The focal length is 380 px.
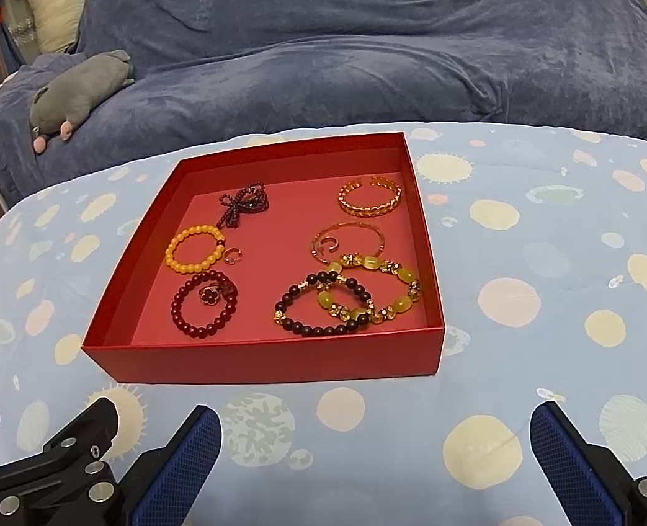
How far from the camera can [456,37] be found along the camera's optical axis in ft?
3.243

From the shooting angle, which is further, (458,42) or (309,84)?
(458,42)

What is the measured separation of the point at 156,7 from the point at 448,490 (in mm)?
1678

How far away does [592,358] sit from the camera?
208 mm

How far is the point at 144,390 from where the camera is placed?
0.821ft

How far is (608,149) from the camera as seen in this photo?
403mm

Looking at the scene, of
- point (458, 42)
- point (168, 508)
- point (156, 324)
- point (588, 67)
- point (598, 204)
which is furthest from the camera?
point (458, 42)

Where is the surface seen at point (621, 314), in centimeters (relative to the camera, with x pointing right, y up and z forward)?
(22.4, -3.4, 22.6)

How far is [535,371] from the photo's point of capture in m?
0.212

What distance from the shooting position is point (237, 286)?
0.309 metres

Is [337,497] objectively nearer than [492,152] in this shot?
Yes

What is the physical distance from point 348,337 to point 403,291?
92 mm

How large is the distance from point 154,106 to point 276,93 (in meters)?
0.351

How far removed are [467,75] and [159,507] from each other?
97.5 cm

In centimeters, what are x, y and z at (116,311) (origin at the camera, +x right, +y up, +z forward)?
(-16.4, -3.3, 27.1)

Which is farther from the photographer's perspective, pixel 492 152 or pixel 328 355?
pixel 492 152

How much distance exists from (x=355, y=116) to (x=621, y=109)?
72.5cm

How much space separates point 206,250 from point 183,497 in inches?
11.33

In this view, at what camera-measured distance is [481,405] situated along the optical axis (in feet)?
0.671

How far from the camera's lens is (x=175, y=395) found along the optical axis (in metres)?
0.244

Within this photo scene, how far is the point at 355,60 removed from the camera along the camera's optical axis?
867 millimetres

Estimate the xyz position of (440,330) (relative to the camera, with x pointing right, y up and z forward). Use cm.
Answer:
(6.1, -3.5, 19.1)

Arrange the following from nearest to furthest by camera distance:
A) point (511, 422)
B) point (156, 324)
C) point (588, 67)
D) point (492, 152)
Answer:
point (511, 422) < point (156, 324) < point (492, 152) < point (588, 67)
